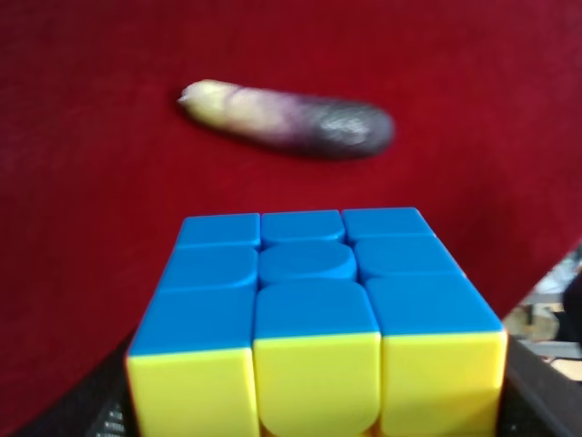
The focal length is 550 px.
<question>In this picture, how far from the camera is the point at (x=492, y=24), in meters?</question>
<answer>0.591</answer>
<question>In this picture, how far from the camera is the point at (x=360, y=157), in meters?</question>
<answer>0.415</answer>
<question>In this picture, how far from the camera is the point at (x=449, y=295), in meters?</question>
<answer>0.083</answer>
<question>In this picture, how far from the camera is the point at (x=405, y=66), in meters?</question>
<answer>0.496</answer>
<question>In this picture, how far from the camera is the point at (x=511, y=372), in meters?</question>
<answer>0.076</answer>
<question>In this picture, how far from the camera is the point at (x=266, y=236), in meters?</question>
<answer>0.105</answer>
